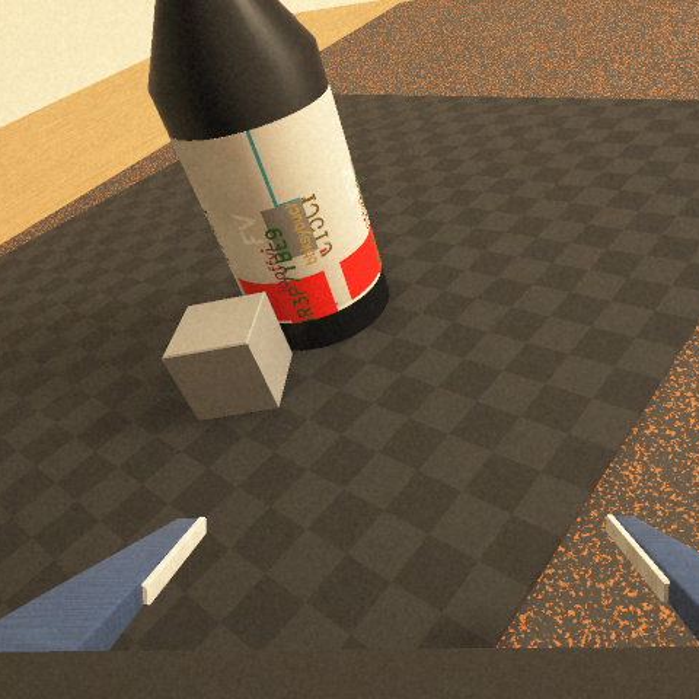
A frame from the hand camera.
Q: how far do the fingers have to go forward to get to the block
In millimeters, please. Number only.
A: 89
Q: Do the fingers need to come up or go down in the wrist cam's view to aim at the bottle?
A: up
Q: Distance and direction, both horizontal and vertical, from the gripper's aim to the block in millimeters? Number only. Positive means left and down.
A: [+65, -28]
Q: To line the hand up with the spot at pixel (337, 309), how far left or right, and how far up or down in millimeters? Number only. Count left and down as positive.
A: [+29, -44]
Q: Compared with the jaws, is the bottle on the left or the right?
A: left
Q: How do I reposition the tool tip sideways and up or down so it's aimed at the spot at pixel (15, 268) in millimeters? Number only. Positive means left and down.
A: [+259, -63]
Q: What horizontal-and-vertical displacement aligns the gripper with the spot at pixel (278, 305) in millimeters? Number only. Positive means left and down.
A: [+52, -46]
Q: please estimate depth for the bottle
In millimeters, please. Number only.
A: 222
